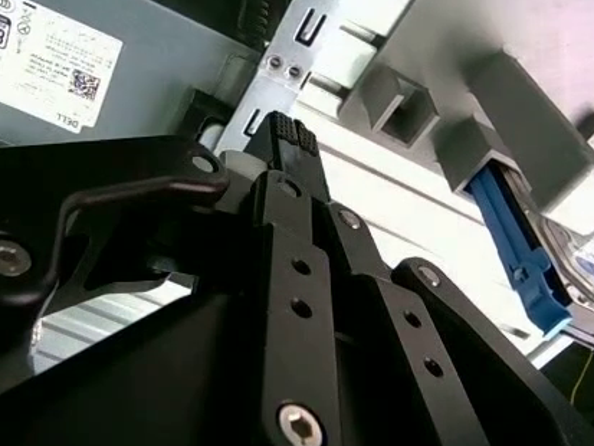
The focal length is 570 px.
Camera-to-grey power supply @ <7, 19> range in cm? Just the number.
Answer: 18.3
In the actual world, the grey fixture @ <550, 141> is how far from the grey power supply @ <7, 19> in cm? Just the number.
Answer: 23.6
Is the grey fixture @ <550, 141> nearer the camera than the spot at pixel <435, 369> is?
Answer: No
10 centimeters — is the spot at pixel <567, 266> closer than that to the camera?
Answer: No
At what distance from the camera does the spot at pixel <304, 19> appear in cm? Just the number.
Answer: 17.2
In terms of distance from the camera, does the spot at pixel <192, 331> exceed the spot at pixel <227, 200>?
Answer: No
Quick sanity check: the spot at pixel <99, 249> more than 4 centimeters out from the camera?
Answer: Yes
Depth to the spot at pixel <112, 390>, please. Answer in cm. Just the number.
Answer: 6.6
